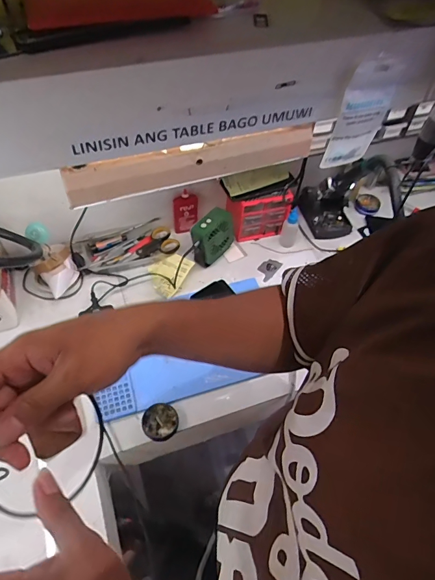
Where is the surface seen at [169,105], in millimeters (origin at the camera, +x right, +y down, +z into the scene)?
(-49, -187, 396)

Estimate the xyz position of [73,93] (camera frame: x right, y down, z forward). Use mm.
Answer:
(-129, -177, 351)

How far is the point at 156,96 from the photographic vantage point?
38.3cm

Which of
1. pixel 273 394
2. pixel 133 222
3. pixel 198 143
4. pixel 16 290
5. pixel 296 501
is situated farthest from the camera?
pixel 133 222

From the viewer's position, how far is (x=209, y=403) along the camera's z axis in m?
0.705

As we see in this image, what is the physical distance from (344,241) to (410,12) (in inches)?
21.15

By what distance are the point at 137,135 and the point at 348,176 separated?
1.862 ft

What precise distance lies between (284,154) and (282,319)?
0.220 metres

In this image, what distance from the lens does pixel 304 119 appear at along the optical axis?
469 mm

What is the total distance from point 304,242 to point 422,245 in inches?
26.90

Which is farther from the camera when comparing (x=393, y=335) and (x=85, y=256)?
(x=85, y=256)

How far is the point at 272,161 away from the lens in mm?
502

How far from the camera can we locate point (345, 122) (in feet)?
1.566

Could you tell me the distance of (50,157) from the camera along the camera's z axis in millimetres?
399

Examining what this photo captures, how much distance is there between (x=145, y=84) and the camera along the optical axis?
37.0 cm

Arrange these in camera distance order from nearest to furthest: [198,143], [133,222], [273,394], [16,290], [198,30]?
[198,30]
[198,143]
[273,394]
[16,290]
[133,222]

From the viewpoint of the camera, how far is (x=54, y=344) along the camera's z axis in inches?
10.99

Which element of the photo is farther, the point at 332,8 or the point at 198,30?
the point at 332,8

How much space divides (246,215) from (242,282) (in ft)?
0.507

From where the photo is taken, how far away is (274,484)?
1.135ft

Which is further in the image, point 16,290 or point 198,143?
point 16,290

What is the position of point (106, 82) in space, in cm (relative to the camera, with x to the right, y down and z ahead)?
(-10.0, -18.7, 35.2)

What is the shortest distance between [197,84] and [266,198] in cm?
48.1
